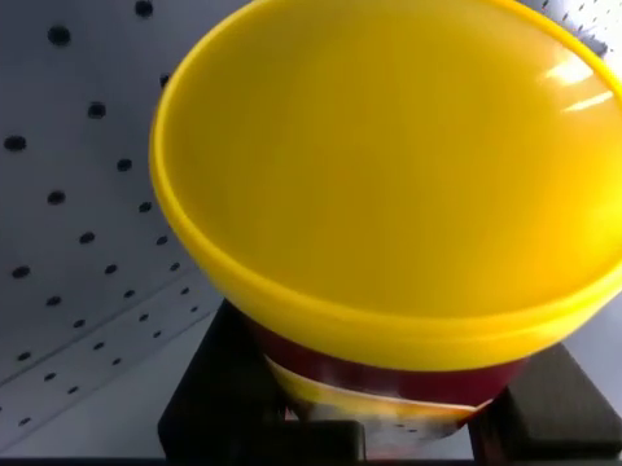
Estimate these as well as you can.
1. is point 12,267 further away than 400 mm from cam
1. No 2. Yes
1
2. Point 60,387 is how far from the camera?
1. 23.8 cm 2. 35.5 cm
1
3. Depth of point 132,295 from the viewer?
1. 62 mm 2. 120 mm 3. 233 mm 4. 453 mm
3
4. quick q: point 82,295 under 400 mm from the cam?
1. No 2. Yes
2
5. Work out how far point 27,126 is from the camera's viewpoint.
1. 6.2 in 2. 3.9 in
1
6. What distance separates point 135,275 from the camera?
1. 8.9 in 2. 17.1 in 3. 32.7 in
1
